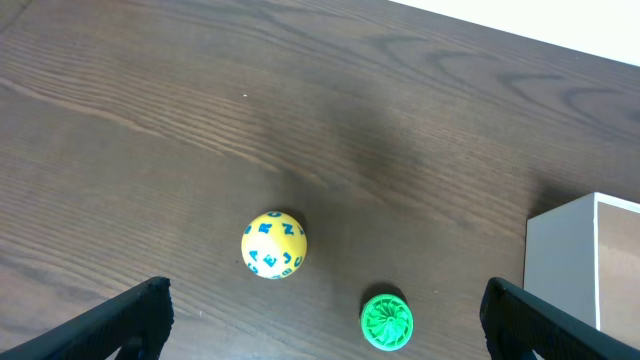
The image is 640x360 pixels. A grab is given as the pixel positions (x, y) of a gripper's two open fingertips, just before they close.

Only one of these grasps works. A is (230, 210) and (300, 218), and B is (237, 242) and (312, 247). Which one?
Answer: B

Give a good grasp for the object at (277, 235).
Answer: [[235, 262], [313, 231]]

